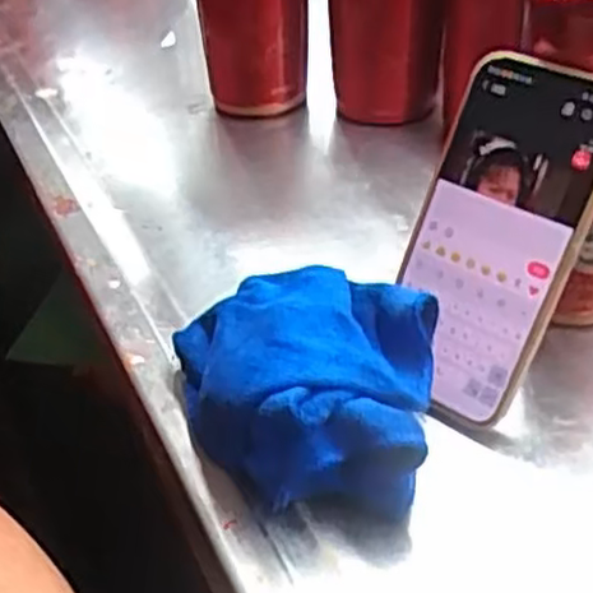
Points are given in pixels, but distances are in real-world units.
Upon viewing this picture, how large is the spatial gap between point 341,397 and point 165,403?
4.39 inches

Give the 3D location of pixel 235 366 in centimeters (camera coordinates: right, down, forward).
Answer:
(-2.8, 3.2, 40.4)

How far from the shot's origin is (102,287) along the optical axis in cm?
52.9

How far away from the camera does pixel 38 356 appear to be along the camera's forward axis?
34.77 inches

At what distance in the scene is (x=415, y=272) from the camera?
1.469 feet

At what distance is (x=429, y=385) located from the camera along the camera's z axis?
43.0 centimetres

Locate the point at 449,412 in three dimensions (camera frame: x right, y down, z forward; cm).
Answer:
(7.3, 5.6, 43.1)

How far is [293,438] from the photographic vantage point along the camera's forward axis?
36.9 cm

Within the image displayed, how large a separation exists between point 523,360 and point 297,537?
13.0cm

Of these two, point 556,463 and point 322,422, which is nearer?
point 322,422

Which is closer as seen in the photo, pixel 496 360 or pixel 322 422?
pixel 322 422

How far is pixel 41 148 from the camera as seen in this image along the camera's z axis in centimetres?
67.4

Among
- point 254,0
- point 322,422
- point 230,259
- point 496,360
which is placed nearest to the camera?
point 322,422

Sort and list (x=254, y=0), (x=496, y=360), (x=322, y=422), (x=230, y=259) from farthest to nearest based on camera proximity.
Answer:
(x=254, y=0) → (x=230, y=259) → (x=496, y=360) → (x=322, y=422)

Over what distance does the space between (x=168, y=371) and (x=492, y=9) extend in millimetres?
385

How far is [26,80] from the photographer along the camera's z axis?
77.8 centimetres

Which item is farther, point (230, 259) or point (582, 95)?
point (230, 259)

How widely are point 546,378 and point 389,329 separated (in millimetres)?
89

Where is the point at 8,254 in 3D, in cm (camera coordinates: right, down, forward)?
(-44.9, -6.4, 138.9)

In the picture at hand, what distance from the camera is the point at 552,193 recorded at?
406mm

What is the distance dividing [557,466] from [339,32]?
1.485ft

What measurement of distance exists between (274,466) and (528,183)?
0.558 ft

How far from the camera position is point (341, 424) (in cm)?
37.6
